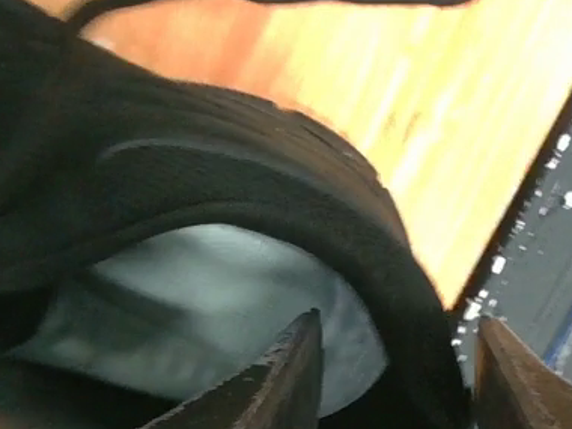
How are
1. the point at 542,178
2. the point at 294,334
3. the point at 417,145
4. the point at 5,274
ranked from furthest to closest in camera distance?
the point at 542,178 > the point at 417,145 > the point at 294,334 > the point at 5,274

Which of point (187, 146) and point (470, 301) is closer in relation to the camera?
point (187, 146)

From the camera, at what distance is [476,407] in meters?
0.125

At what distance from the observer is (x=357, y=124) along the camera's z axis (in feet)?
0.741

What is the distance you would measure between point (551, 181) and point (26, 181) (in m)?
0.220

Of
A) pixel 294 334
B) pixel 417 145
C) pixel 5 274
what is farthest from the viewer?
pixel 417 145

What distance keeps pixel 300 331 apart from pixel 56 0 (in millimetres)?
117

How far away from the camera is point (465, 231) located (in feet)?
0.847

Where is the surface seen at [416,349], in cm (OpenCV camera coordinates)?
(2.8, 2.9, 13.4)

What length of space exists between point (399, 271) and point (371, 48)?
0.346ft

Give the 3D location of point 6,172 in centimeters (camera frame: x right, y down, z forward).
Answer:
(-3.9, -0.6, 10.1)

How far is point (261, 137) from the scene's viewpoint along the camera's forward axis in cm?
13.1

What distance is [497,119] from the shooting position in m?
0.243

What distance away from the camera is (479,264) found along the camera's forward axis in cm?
26.8

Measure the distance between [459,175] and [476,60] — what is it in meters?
0.044

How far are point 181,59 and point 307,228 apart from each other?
9.3 centimetres

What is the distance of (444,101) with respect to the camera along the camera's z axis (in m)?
0.233

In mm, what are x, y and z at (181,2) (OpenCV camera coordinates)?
(-28, -60, 196)

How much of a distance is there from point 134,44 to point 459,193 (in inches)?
5.05

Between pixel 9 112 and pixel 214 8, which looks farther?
pixel 214 8

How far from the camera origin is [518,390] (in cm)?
9.3

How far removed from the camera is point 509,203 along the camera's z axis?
0.853 feet

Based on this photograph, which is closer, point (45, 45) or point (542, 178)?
point (45, 45)
